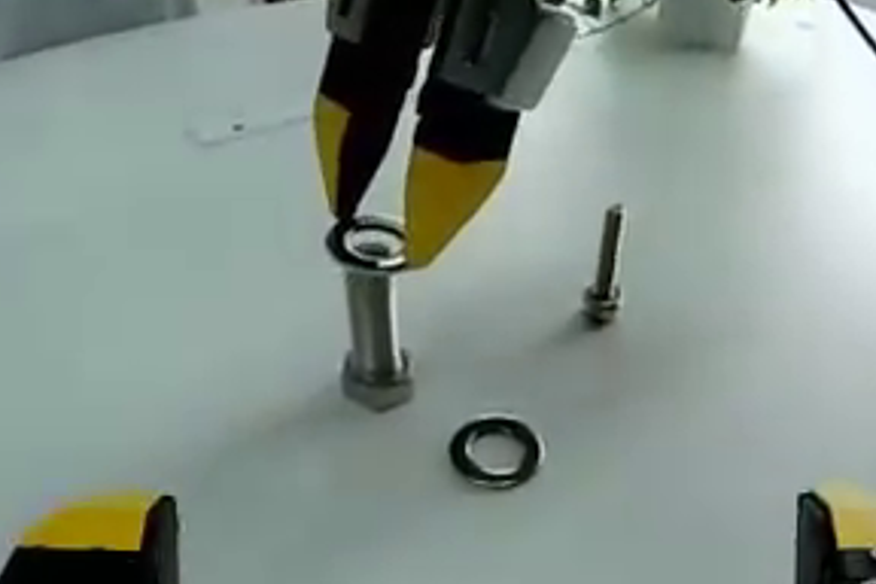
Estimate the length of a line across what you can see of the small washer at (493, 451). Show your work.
Actual span ≈ 3.6 cm
Endpoints: (448, 451), (542, 451)
Apparent span = 542 - 448 = 94 px
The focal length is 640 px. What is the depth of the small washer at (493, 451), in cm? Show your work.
Distance = focal length × actual span / apparent span = 640 × 3.6 / 94 = 24.5 cm
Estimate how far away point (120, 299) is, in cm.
31.1
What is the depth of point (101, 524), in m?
0.084
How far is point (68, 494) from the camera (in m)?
0.198
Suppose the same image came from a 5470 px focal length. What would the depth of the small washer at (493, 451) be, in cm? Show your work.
Distance = focal length × actual span / apparent span = 5470 × 3.6 / 94 = 209.5 cm
